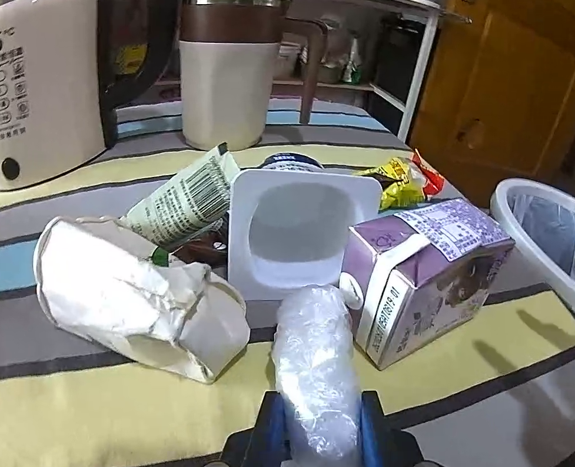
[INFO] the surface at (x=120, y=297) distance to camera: 11.1 cm.
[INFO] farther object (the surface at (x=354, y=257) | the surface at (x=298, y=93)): The surface at (x=298, y=93).
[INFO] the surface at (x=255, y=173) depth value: 14.0 cm.
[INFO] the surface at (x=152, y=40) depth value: 25.7 cm.
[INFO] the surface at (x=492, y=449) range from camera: 10.8 cm.
